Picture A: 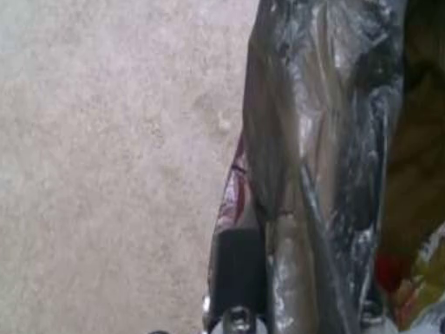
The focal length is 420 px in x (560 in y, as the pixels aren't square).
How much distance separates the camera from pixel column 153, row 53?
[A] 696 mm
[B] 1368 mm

[A]

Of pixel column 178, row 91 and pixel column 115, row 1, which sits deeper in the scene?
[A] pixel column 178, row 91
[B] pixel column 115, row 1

[B]

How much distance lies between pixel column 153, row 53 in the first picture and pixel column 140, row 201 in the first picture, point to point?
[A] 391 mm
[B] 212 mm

[B]

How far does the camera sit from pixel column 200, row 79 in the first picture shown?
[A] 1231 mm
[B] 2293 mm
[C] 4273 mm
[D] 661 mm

[D]

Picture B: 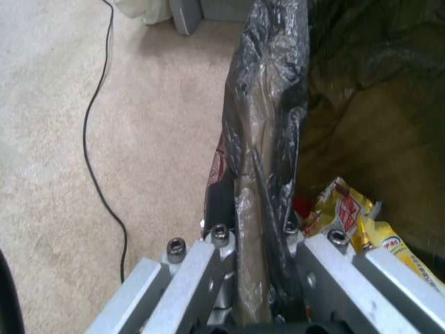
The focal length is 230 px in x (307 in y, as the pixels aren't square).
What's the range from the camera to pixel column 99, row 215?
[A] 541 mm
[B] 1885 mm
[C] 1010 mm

[A]

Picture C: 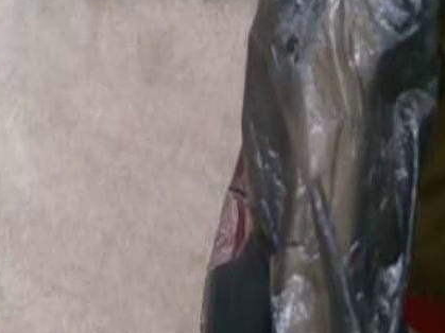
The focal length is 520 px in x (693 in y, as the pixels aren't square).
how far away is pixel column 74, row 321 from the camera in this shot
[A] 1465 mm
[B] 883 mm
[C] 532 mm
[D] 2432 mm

[C]

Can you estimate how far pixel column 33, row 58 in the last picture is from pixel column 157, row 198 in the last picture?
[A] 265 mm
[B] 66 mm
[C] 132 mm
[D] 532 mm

[A]

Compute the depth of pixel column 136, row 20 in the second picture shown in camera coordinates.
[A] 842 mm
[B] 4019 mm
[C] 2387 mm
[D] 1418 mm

[A]

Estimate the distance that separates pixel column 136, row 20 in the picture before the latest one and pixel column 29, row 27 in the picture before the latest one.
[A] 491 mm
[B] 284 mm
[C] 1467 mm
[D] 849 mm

[A]

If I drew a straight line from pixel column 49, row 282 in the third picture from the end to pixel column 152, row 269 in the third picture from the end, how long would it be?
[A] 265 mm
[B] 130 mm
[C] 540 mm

[B]

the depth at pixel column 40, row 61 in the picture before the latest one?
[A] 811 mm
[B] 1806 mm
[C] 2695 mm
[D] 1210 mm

[A]

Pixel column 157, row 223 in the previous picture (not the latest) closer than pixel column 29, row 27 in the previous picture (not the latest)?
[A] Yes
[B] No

[A]

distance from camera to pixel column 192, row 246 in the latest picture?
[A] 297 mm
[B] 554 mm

[B]

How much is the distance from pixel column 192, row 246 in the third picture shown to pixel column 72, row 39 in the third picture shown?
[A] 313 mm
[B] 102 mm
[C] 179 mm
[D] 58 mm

[A]

